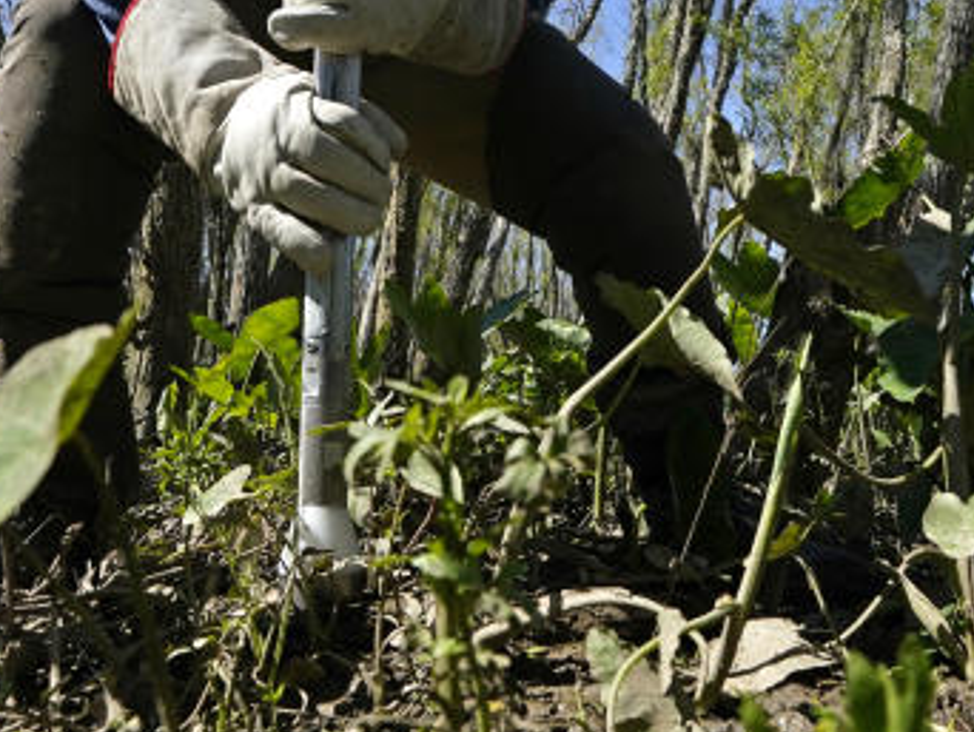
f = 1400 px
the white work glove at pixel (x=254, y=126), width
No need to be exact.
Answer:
13 centimetres
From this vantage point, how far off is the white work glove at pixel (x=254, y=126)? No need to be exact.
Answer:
122 centimetres
